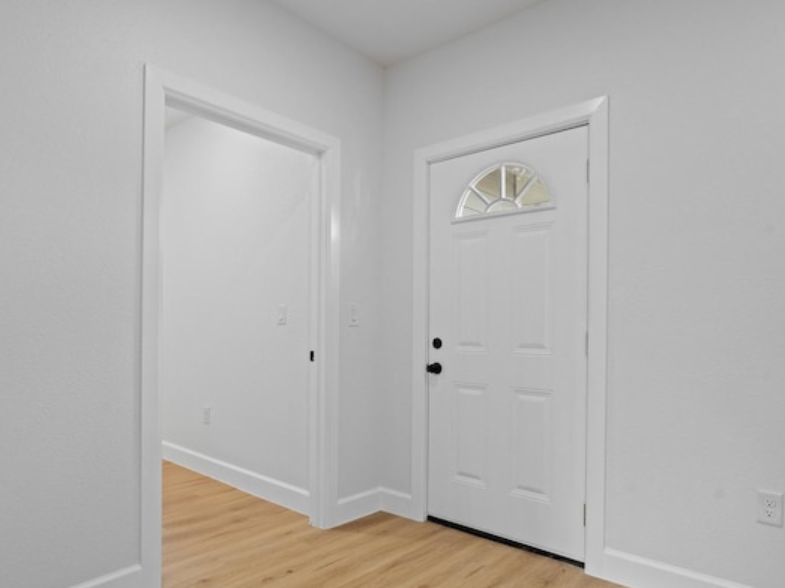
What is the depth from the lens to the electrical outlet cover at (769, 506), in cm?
194.9
